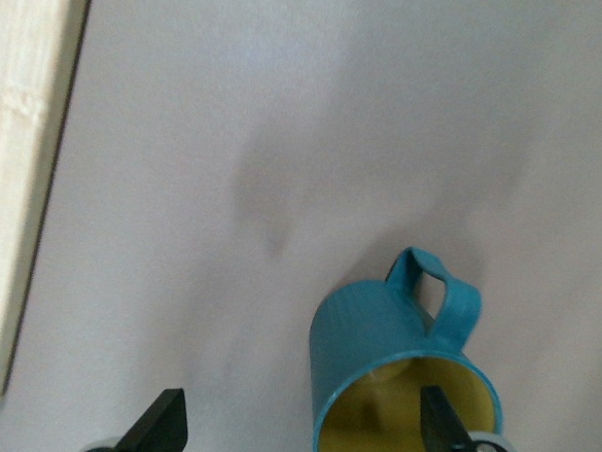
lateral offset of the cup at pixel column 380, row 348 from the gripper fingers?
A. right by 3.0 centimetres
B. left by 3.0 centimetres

A. right by 3.0 centimetres

